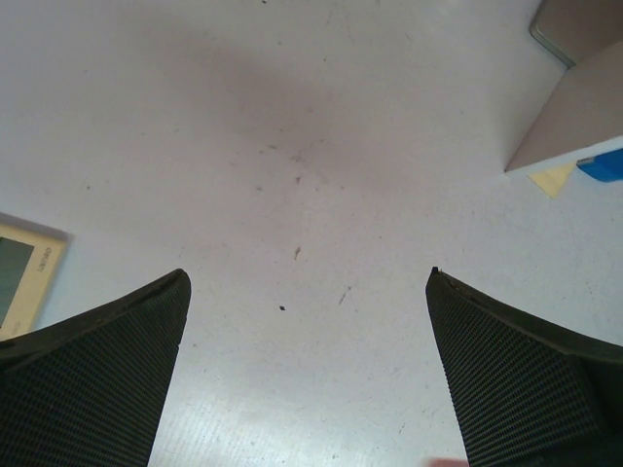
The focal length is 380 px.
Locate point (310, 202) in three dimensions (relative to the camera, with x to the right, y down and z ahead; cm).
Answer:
(-0.2, -2.6, 33.3)

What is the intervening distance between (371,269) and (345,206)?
0.200 ft

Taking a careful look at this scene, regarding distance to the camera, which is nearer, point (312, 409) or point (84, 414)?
point (84, 414)

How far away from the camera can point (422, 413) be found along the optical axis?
13.53 inches

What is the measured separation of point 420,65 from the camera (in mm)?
369

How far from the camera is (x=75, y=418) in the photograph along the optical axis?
0.077m

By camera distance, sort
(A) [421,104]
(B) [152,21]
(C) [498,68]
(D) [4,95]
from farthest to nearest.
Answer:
1. (C) [498,68]
2. (A) [421,104]
3. (B) [152,21]
4. (D) [4,95]

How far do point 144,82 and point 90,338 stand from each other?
0.282 m

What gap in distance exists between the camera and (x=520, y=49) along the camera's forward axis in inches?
15.72

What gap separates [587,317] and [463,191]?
19.2 cm

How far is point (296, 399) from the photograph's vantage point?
12.53 inches

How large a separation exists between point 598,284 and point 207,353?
0.401 metres

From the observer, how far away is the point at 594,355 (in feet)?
0.217

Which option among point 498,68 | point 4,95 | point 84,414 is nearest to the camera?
point 84,414

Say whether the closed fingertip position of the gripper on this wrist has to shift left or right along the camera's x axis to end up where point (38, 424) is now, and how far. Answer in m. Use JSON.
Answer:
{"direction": "left", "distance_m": 0.047}

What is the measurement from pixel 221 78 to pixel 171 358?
261 mm

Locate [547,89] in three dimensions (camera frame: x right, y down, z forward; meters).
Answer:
(0.252, -0.153, 0.404)

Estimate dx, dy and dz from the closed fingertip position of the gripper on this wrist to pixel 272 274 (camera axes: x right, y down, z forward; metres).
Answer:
(-0.031, 0.017, 0.171)

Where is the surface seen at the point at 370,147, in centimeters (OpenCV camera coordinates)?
(5.4, -7.9, 35.1)

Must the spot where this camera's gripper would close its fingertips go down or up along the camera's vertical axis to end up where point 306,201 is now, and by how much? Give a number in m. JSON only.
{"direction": "up", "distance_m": 0.045}

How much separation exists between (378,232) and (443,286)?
21.6 cm

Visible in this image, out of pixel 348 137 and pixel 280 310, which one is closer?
pixel 280 310

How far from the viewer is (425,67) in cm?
37.1

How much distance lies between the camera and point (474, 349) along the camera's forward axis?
0.107 m

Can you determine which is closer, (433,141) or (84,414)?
(84,414)

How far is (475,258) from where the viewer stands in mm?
368

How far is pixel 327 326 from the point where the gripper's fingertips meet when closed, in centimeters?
19.1
